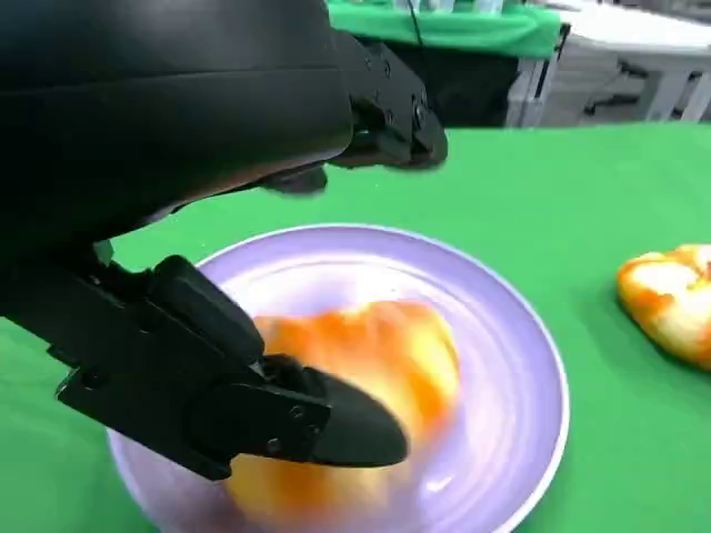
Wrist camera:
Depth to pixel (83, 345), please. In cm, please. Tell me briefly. Close to 8 cm.
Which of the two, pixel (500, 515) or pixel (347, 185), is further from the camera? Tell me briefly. My answer is pixel (347, 185).
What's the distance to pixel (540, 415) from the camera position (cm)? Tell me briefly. Depth: 19 cm.
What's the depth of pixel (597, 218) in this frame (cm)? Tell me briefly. Pixel (597, 218) sits about 36 cm away.
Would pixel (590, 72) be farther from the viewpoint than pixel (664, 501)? yes
